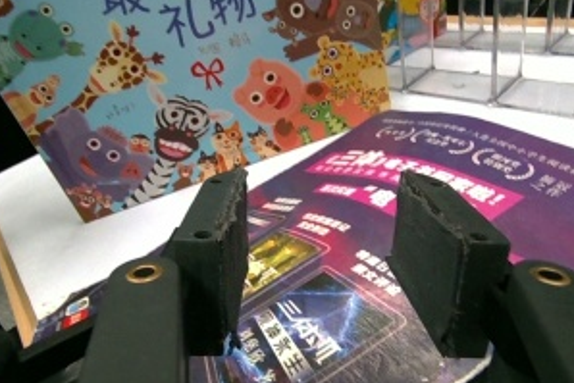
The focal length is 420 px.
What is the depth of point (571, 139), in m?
0.268
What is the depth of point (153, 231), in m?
0.300
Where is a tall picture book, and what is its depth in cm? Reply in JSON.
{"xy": [174, 68], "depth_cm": 29.3}
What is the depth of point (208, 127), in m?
0.319
